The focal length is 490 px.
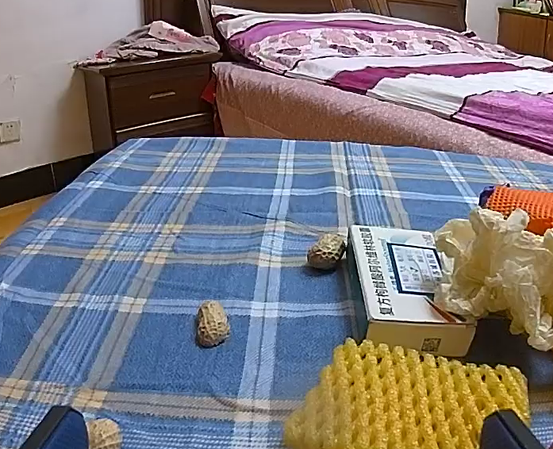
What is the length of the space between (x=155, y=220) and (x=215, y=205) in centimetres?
4.7

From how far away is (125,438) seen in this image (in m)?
0.163

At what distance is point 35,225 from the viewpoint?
1.051 feet

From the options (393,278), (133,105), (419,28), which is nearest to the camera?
(393,278)

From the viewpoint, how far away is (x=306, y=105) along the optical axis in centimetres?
135.3

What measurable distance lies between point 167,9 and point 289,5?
1.842ft

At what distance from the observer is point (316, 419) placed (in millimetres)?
157

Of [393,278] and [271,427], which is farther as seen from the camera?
[393,278]

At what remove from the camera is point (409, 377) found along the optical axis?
17.3cm

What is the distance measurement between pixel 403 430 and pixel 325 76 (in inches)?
54.73

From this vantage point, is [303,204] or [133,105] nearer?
[303,204]

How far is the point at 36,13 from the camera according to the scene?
5.263 feet

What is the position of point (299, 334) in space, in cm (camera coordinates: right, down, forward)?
(1.1, 5.0, 22.0)

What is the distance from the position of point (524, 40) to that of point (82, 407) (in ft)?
12.074

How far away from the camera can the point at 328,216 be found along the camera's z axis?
33.3 centimetres

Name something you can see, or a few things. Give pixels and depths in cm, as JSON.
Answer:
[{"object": "nightstand", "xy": [151, 97], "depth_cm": 165.1}, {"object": "bed", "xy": [490, 97], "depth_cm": 104.0}, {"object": "white box", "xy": [400, 289], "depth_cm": 21.8}, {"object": "blue plaid tablecloth", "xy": [166, 239], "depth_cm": 30.3}]

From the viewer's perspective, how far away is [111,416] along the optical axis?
6.76 inches

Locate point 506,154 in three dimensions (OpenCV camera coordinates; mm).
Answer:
(452, -147, 884)
